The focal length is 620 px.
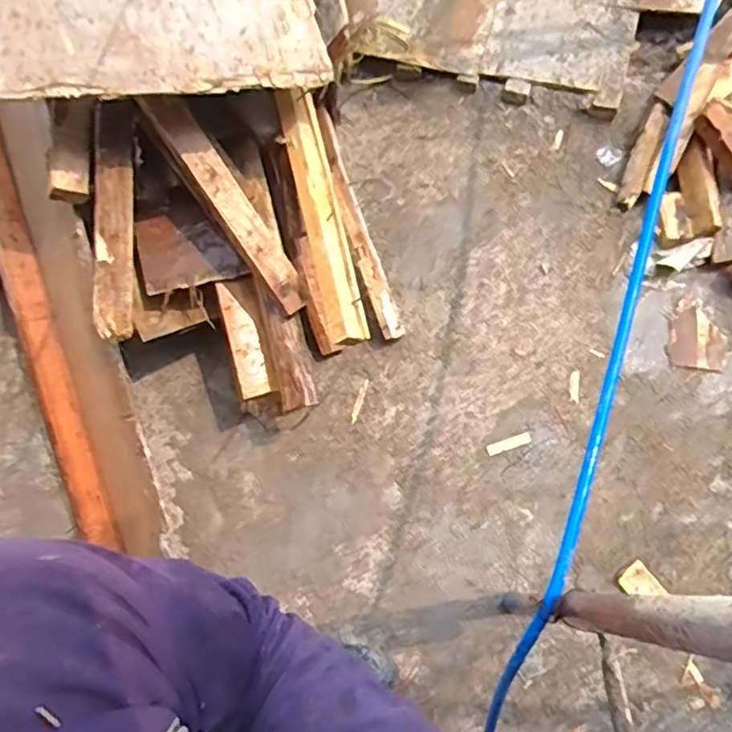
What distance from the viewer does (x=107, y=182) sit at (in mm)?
1143

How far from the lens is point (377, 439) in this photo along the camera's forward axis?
58.20 inches

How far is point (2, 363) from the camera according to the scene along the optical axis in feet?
5.376

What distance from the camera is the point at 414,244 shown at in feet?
5.330

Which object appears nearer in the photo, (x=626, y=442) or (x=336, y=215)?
(x=336, y=215)

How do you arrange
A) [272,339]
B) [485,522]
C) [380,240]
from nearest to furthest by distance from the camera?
[272,339] → [485,522] → [380,240]

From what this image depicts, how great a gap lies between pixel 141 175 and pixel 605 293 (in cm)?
111.7

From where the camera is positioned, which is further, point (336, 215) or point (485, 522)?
point (485, 522)

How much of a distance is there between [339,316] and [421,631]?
70.4cm

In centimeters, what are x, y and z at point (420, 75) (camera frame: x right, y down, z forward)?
(15.7, -82.6, 176.7)

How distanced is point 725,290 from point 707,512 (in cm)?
55.7

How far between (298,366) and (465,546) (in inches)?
21.54

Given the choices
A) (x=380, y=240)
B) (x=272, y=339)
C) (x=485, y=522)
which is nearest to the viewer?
(x=272, y=339)

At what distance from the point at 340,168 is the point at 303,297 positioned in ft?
1.377

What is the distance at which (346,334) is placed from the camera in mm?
1125

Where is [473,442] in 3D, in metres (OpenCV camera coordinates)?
(0.254, 0.180, 1.460)

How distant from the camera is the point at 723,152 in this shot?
155.9 cm

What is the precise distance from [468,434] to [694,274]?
709 mm

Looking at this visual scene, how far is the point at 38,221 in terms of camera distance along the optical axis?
1.275 m

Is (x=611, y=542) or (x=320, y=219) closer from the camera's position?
(x=320, y=219)

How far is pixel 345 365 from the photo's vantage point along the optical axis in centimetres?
153.6

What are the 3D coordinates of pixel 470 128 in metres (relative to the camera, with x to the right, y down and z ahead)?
(0.295, -0.670, 1.748)

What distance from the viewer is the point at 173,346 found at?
5.081 feet
